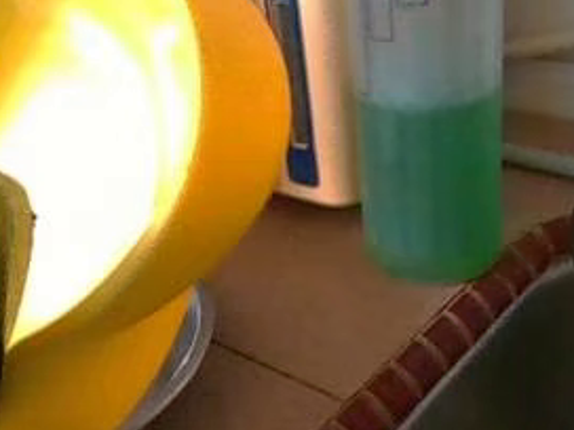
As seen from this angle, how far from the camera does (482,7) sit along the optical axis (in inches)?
12.26

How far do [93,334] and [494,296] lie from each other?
289 millimetres

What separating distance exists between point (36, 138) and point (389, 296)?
230 mm

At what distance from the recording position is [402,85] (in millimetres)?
323

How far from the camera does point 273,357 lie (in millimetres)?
334

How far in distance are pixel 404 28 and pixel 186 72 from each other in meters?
0.245

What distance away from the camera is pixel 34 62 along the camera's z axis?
0.150 m

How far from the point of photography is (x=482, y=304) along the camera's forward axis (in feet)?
1.170

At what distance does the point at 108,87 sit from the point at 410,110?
19.8 centimetres

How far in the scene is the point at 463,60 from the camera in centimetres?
31.6

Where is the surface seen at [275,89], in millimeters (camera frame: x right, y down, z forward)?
(-1, -14, 95)

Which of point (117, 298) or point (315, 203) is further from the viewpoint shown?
point (315, 203)

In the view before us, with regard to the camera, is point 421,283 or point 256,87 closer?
point 256,87

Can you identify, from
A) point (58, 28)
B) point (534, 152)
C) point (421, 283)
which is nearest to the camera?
point (58, 28)

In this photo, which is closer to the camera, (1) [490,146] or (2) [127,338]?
(2) [127,338]

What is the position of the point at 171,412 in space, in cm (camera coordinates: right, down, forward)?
(-4.2, 7.2, 31.2)

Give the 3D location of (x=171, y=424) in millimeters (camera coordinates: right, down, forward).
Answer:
(-41, 75, 306)

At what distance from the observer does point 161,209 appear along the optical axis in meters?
0.085

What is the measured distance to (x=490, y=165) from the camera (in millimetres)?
345

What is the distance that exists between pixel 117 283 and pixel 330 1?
270 mm

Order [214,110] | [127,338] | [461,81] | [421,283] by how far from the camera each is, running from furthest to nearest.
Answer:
[421,283] → [461,81] → [127,338] → [214,110]

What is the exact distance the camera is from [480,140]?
33.5 cm

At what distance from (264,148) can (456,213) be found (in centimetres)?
26.4
